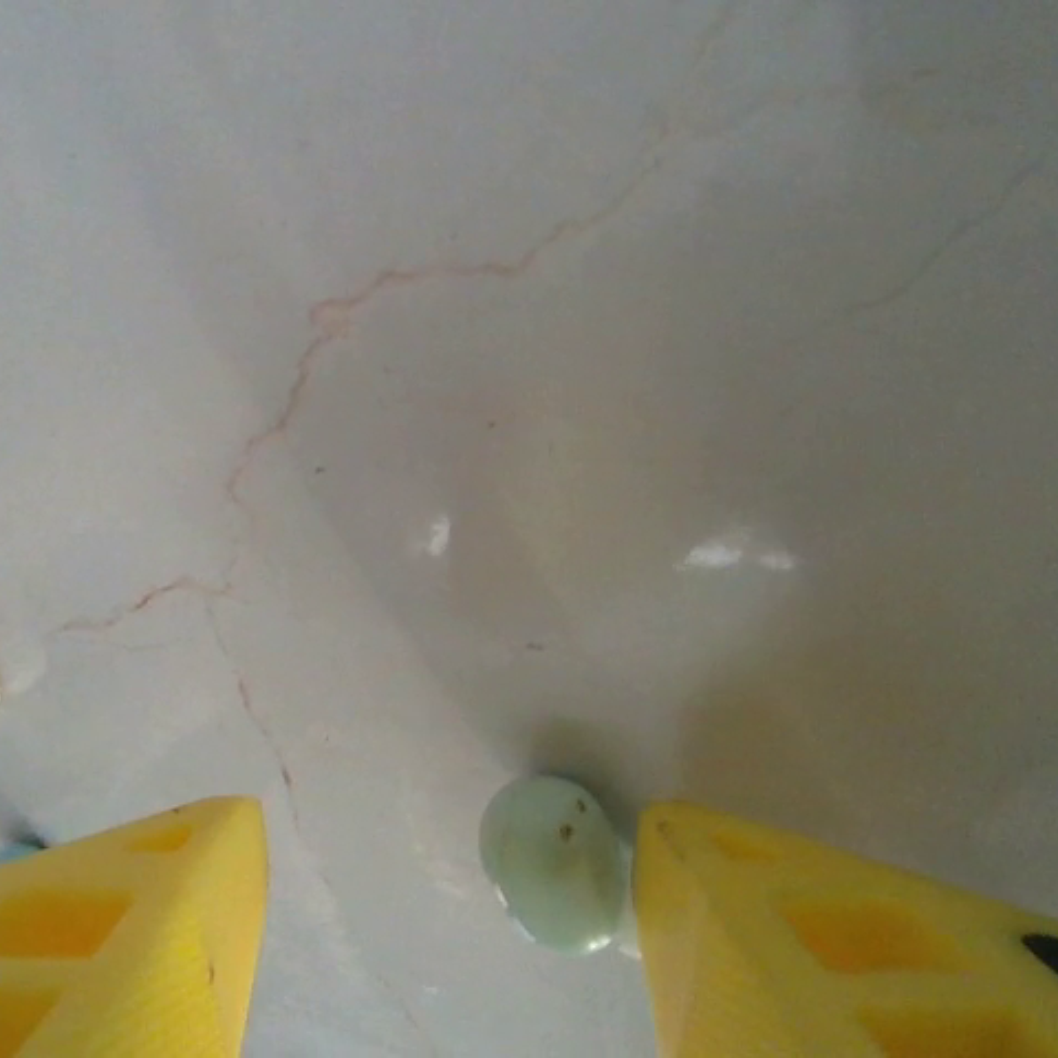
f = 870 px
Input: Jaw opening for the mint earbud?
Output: about 1.6cm
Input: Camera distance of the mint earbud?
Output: about 9.6cm
